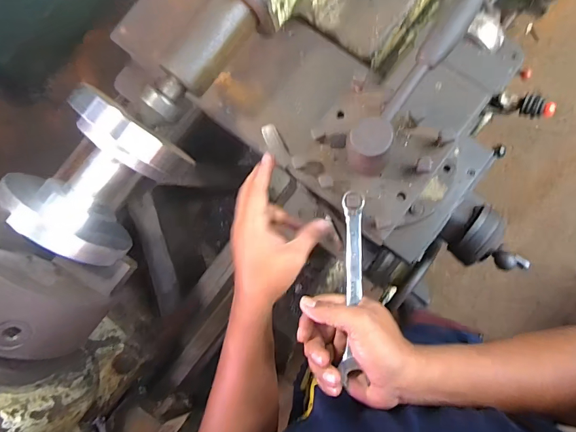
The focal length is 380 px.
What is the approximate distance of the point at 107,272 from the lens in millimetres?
550

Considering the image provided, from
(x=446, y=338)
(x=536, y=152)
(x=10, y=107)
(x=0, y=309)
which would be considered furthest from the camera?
(x=10, y=107)

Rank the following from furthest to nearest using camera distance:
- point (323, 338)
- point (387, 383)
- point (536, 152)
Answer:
point (536, 152), point (323, 338), point (387, 383)

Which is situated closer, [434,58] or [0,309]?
[434,58]

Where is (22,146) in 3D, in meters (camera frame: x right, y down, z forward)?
(-1.194, -0.316, 1.854)

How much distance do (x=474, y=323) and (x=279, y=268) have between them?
1.364 m

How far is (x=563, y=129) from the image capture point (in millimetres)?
1431

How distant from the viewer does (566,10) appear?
1457mm

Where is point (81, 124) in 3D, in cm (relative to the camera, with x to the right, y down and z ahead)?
(-25.0, -11.2, 49.3)

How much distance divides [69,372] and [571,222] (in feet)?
5.543

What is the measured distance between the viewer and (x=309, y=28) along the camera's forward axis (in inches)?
25.87

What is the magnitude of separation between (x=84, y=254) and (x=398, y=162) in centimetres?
42.2

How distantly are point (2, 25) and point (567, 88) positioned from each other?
7.330ft

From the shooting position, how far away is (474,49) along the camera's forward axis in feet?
1.699

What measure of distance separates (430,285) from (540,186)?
59.7cm

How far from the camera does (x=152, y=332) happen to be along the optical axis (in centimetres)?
83.8

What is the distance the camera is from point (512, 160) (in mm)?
1444

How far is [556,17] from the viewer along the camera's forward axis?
1.466 m

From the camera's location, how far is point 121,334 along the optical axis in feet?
2.505

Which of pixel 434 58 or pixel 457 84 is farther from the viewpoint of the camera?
pixel 457 84

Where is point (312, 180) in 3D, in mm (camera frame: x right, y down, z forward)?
(29, -40, 433)

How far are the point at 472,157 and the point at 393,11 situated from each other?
0.288 metres
